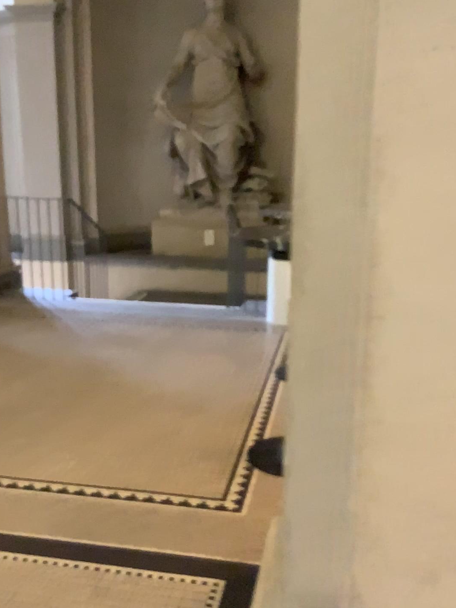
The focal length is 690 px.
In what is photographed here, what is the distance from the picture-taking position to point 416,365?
1.46 m

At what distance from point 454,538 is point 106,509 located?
5.65 feet

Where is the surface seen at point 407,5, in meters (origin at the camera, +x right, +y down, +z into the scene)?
(0.34, -0.57, 1.31)

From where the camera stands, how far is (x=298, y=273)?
1648mm

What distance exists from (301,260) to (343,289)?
12 centimetres

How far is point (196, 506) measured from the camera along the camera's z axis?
291 centimetres

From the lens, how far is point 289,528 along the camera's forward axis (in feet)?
5.86

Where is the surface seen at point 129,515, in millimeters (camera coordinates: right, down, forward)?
(-407, 874, 2832)

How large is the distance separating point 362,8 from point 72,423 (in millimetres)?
2865

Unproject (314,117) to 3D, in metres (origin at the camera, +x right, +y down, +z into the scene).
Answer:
(0.20, -0.42, 1.56)

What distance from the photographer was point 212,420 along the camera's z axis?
3.82 m

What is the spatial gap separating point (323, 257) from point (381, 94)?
0.41 metres

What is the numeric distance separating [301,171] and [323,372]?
487mm

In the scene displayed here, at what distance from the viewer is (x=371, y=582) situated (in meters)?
1.59

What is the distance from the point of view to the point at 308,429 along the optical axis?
67.4 inches

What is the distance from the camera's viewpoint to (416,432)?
4.91 ft

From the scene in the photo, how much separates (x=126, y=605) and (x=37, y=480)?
3.34ft

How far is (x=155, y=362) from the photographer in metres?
4.81
